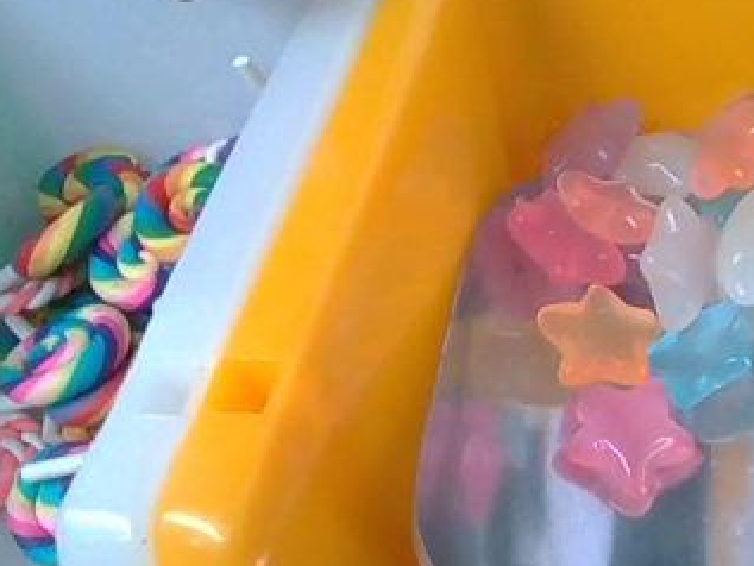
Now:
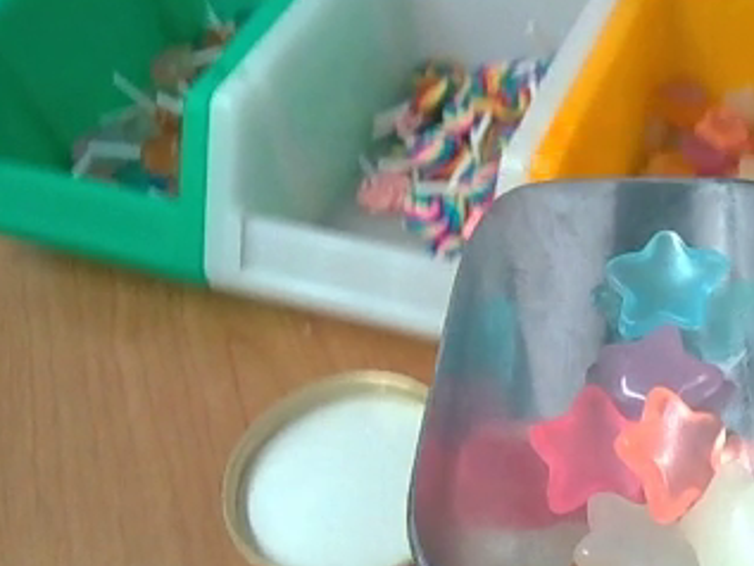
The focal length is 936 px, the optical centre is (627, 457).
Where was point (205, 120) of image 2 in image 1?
out of view
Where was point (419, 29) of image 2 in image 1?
[24, 95]
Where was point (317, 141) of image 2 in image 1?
out of view
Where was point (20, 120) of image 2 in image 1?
out of view
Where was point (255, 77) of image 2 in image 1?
out of view
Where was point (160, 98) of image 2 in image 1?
out of view
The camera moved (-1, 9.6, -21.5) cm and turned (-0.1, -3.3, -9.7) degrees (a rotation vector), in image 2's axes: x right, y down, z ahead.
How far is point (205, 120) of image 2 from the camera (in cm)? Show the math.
In image 1: out of view, so can't triangulate
Depth by eye: about 32.7 cm
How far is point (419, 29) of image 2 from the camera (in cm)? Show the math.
In image 1: (24, 95)
Lens distortion: too large to triangulate
Depth by eye: about 42.1 cm
